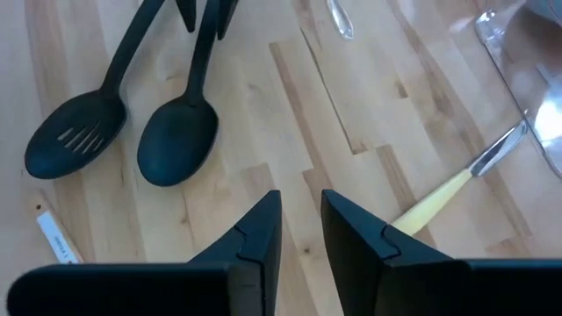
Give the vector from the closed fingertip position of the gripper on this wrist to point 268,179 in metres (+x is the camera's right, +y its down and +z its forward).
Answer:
(-0.021, 0.006, 0.178)

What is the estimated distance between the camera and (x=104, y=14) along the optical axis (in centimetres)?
33.1

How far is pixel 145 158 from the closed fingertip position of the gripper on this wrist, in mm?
194

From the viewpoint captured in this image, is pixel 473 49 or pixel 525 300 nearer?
pixel 525 300

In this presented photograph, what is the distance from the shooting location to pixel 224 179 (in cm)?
28.5

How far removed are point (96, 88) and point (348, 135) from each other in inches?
10.84

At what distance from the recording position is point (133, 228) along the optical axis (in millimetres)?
269

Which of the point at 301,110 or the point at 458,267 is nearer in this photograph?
the point at 458,267

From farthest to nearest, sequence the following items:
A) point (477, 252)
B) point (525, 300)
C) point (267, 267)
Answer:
point (477, 252) > point (267, 267) > point (525, 300)

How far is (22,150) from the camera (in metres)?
0.28

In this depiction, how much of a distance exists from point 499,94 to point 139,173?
406 millimetres

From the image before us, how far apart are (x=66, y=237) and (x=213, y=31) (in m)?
0.25

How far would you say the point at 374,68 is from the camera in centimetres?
32.8

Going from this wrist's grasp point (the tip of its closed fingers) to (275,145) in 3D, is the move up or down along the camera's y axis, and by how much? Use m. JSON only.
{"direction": "up", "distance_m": 0.029}

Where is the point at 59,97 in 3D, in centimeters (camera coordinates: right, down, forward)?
(-23.3, -6.1, 30.0)

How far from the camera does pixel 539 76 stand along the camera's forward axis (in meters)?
0.34

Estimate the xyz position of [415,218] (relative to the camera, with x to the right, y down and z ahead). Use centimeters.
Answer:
(13.2, 6.1, 27.5)

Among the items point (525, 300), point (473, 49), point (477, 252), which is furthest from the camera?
point (473, 49)

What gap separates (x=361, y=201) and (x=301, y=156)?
2.94 inches

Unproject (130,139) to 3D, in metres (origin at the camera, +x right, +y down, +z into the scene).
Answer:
(-0.152, -0.016, 0.292)

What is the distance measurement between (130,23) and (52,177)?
0.19 metres

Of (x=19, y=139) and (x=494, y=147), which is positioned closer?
(x=19, y=139)

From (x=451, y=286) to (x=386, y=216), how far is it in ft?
0.85

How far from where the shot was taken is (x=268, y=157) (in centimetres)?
29.4

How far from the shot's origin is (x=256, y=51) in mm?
327

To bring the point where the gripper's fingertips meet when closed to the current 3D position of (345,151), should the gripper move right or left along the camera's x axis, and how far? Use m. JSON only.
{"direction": "right", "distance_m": 0.059}

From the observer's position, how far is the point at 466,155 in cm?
30.5
